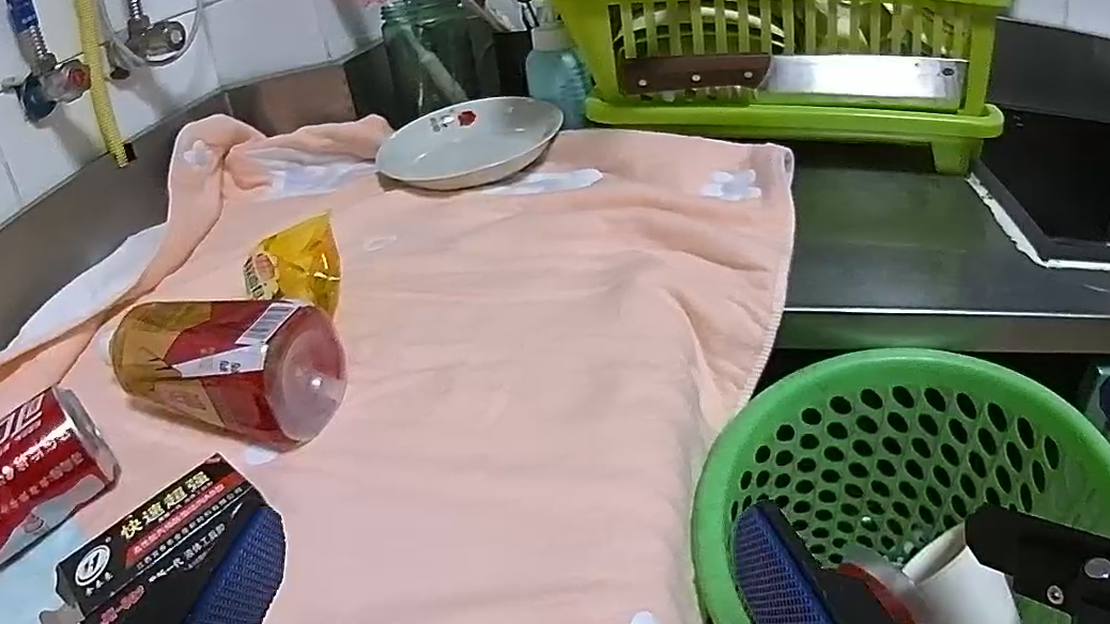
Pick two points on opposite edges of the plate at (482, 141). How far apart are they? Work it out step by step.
Real span ~ 17.9 cm
Edge pixels: (379, 166), (561, 123)
Span in pixels = sqrt((561 - 379)**2 + (166 - 123)**2) = 187 px
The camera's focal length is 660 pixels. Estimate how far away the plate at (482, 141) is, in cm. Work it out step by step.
Depth = focal length * real span / span in pixels = 660 * 17.9 / 187 = 63.2 cm
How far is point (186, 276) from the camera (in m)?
0.524
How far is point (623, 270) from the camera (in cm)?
41.3
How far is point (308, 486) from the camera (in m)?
0.309
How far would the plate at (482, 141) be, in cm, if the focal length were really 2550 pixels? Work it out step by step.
Depth = focal length * real span / span in pixels = 2550 * 17.9 / 187 = 244.1 cm
